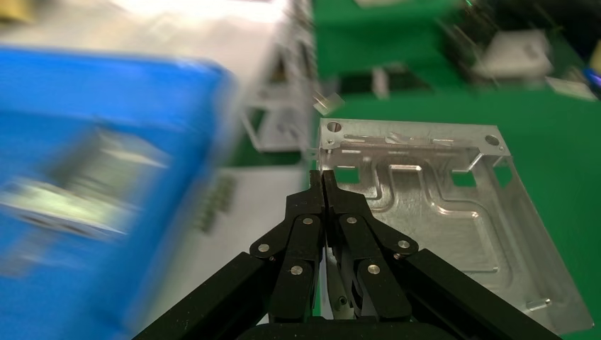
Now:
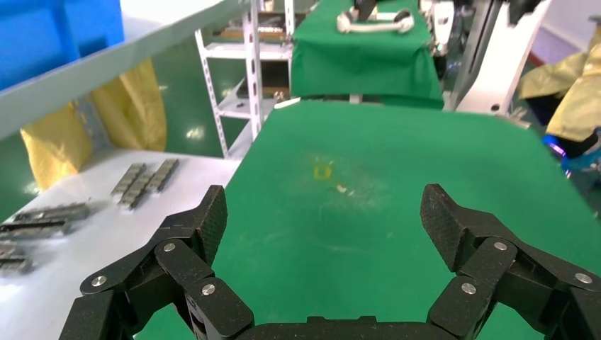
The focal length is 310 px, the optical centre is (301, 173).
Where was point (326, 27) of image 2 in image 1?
[344, 4]
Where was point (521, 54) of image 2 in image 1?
out of view
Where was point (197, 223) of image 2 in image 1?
on the gripper
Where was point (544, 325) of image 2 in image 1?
on the gripper
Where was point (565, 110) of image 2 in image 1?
out of view
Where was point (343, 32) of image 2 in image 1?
[363, 7]
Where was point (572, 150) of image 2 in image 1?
out of view
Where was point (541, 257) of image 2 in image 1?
on the gripper
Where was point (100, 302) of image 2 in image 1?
on the gripper
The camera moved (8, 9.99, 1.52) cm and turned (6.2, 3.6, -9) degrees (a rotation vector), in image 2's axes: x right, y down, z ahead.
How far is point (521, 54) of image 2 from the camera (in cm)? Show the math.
Match in image 1: out of view, so can't triangulate
Depth by eye: about 159.2 cm
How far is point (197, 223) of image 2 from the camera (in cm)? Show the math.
Match in image 1: it moves with the camera, so can't triangulate
Depth by eye: about 12.2 cm
